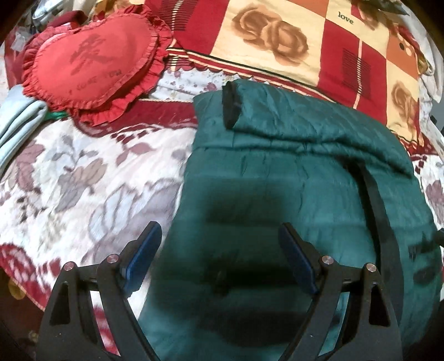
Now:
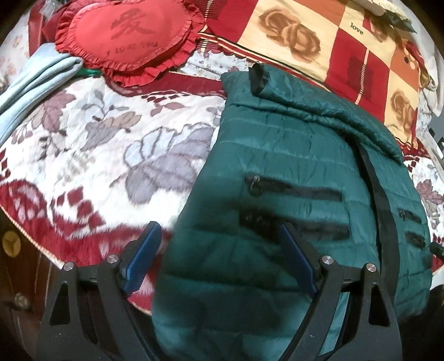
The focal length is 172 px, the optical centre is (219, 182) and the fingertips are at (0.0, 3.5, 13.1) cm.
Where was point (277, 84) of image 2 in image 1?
[254, 111]
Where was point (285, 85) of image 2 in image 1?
[267, 108]
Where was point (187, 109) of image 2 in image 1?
[152, 154]
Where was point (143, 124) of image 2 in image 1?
[107, 179]
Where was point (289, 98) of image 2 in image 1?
[272, 130]
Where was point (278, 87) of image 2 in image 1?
[255, 116]
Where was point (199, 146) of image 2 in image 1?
[158, 218]
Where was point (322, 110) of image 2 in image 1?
[317, 138]
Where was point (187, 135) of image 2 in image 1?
[146, 201]
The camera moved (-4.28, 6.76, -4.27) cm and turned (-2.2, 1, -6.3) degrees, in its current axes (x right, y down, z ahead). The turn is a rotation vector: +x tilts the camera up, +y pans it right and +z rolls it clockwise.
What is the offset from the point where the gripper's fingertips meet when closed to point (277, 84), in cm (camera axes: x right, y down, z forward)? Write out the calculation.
Same point in image 1: (254, 111)
Lens distortion: too large to triangulate
Depth by eye ≈ 22.7 cm
Right of the camera ≈ 9.1 cm
Down from the camera ≈ -15.4 cm
From the fingertips = (right, down, depth) − fingertips = (9.1, -15.4, 22.7) − (0.0, 3.5, 13.1) = (9.1, -18.9, 9.6) cm
Between the fingers? no
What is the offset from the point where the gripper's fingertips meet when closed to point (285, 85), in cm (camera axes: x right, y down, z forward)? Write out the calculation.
Same point in image 1: (267, 108)
Lens distortion: too large to triangulate
Depth by eye ≈ 23.6 cm
Right of the camera ≈ 10.9 cm
Down from the camera ≈ -15.9 cm
From the fingertips = (right, down, depth) − fingertips = (10.9, -15.9, 23.6) − (0.0, 3.5, 13.1) = (10.9, -19.4, 10.5) cm
Between the fingers? no
